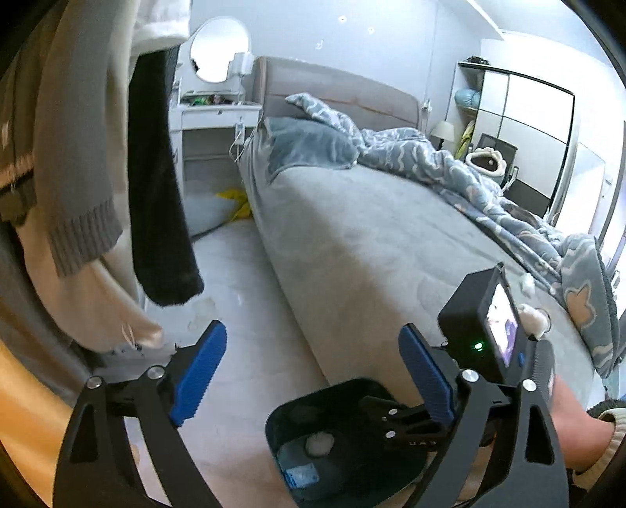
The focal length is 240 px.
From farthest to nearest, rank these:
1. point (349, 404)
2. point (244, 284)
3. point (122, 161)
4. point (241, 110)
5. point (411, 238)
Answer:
point (241, 110) → point (244, 284) → point (411, 238) → point (349, 404) → point (122, 161)

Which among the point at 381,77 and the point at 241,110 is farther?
the point at 381,77

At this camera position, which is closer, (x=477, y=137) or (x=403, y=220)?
(x=403, y=220)

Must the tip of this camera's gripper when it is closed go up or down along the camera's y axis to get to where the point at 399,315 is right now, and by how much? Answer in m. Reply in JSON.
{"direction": "down", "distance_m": 0.056}

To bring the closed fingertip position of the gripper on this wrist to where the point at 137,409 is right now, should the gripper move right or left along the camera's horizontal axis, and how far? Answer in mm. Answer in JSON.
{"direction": "left", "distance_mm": 55}

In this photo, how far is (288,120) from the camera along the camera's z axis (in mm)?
1142

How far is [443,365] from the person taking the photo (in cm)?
7.5

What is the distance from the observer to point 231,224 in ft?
4.28

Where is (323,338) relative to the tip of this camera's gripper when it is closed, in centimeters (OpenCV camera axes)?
(3.0, 15.8, 42.7)

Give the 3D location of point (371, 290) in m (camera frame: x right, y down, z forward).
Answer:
(0.107, 0.058, 0.414)

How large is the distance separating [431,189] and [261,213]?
0.78m

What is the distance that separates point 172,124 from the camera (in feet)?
3.50

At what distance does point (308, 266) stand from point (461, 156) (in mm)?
2668

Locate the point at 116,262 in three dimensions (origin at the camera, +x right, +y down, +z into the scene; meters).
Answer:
(-0.280, 0.006, 0.261)

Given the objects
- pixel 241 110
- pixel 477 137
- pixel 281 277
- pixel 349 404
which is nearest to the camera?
pixel 349 404

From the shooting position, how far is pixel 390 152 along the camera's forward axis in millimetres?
1013

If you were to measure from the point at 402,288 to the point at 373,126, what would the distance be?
5.760 ft

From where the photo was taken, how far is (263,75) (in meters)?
1.23

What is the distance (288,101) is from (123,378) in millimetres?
1561

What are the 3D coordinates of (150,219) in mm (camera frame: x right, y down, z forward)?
(-269, -65, 334)

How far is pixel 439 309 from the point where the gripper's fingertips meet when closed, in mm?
285

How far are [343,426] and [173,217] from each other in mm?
596

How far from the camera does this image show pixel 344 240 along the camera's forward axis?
0.51 m

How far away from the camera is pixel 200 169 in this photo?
153.9 centimetres

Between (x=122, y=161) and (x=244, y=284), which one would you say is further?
(x=244, y=284)

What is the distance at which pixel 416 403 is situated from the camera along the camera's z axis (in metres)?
0.29

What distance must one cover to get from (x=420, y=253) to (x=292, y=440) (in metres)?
0.53
